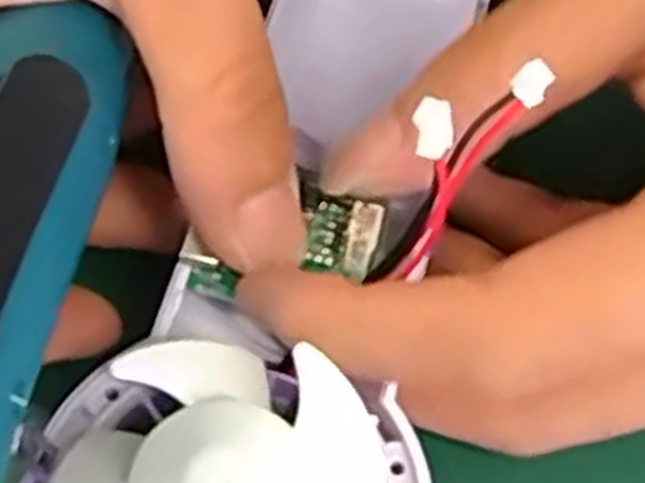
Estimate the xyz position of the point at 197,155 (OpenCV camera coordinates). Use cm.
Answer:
(-2.0, -1.4, 16.0)

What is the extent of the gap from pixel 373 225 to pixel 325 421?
0.134ft

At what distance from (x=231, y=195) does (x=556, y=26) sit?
59 mm

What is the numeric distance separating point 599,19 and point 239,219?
6.6 centimetres

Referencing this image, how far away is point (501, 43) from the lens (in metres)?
0.161

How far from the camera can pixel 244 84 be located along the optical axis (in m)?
0.157

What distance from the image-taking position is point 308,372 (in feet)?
0.476

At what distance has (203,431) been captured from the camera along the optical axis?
0.462ft

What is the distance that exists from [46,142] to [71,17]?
0.041 m

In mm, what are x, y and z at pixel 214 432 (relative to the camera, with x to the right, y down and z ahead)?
(-16, 28, 141)

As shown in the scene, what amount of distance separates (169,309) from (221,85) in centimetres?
4.0

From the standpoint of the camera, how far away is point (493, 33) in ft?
0.538

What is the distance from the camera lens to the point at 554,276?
0.454 feet

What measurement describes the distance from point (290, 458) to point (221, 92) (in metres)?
0.058

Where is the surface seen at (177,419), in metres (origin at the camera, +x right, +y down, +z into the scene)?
(-0.021, 0.026, 0.143)

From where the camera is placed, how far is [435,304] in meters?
0.143

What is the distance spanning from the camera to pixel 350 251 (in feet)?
0.563

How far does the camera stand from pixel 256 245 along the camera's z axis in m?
0.166
